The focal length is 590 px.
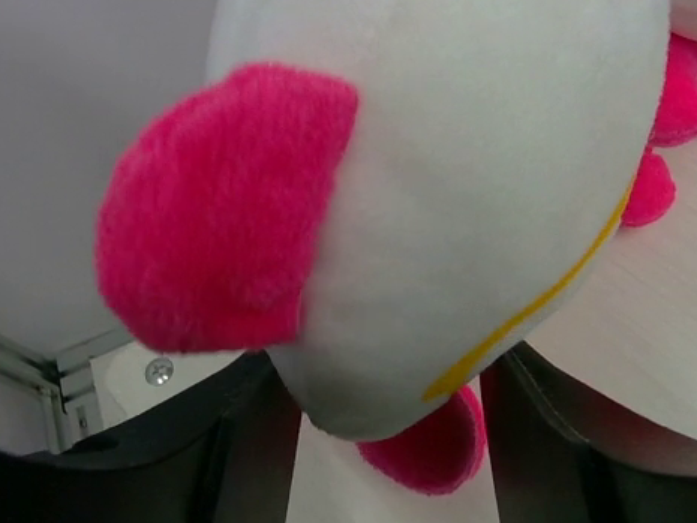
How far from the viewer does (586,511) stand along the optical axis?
60 millimetres

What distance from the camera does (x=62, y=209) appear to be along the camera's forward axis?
19.84 inches

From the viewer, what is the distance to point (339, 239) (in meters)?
0.074

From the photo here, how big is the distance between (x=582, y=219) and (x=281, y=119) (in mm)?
45

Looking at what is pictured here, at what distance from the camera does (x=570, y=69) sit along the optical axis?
71 mm

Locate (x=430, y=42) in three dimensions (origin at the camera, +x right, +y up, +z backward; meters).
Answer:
(0.009, 0.025, -0.066)

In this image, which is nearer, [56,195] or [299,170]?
[299,170]

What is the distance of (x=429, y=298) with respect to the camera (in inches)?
3.12

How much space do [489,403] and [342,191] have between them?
72 millimetres

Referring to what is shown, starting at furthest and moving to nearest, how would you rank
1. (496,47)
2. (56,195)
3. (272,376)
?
(56,195), (272,376), (496,47)

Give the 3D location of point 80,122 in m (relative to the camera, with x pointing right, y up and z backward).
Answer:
(-0.197, 0.103, -0.441)

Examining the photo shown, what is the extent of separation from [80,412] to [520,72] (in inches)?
26.46

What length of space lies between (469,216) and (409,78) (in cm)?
1.9

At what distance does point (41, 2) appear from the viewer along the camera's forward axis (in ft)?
1.187

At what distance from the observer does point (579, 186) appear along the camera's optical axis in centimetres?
7.8

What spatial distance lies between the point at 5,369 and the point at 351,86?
0.661 meters

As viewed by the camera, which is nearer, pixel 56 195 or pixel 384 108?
pixel 384 108

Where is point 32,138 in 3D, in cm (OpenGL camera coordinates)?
(-22.9, 9.0, -43.8)

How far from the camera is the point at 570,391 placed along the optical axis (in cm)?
9.2

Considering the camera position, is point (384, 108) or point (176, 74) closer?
point (384, 108)

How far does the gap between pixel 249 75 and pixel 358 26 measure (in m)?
0.014

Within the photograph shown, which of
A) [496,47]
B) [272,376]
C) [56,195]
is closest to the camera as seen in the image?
[496,47]

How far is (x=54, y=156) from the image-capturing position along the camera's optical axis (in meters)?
0.458
